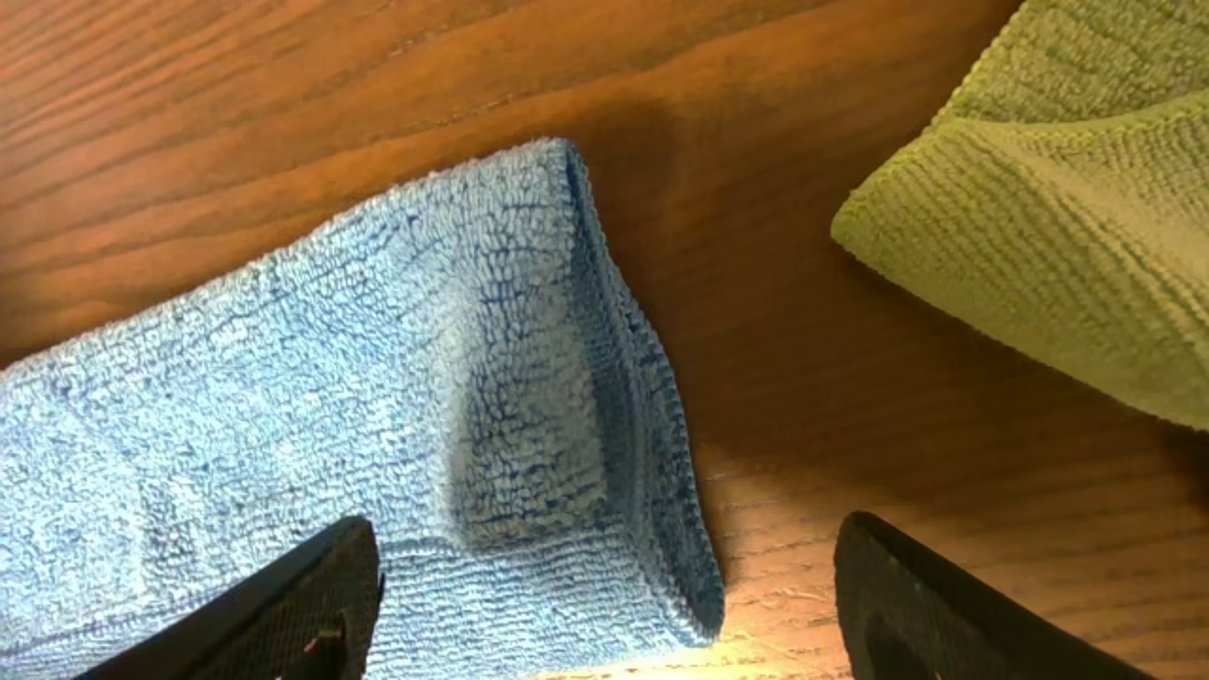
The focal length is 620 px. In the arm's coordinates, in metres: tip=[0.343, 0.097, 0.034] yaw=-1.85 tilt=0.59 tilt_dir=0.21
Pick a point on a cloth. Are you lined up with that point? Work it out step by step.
Cloth: at (408, 378)
Going straight down, the gripper lands at: (633, 531)
Offset right in the image ≈ -0.049 m
Offset up in the image ≈ 0.029 m
Image right, in the arm's axes = (cos(yaw), sin(yaw)) = (cos(-1.85), sin(-1.85)) = (-0.276, -0.961)
Image up, in the arm's axes = (-sin(yaw), cos(yaw)) = (0.961, -0.276)
Move = offset right * image right + offset up * image up = -0.049 * (-0.276, -0.961) + 0.029 * (0.961, -0.276) = (0.041, 0.039) m
Target = tip + move = (0.343, 0.097) + (0.041, 0.039) = (0.384, 0.136) m
Distance to move = sqrt(0.041^2 + 0.039^2) = 0.057 m
Lined up (within 0.02 m)? 0.057 >= 0.02, so no
